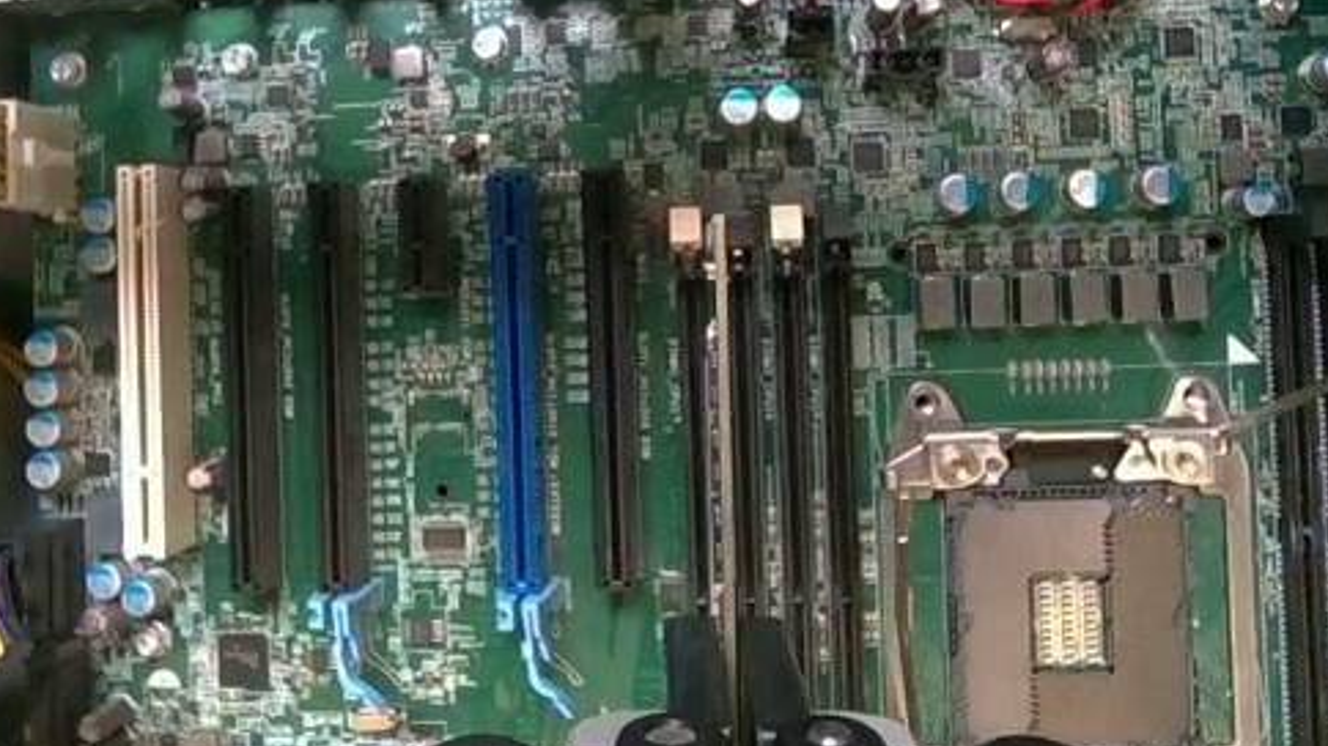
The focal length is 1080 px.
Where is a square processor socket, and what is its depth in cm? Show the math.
Location: (1082, 593)
Edges: (954, 629), (1190, 621)
Apparent span = sqrt((1190 - 954)^2 + (629 - 621)^2) = 236 px
Real span ≈ 4.9 cm
Distance from the camera = focal length * real span / apparent span = 1080 * 4.9 / 236 = 22.4 cm
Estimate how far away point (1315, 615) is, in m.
0.221
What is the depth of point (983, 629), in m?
0.230
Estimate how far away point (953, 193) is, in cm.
22.6
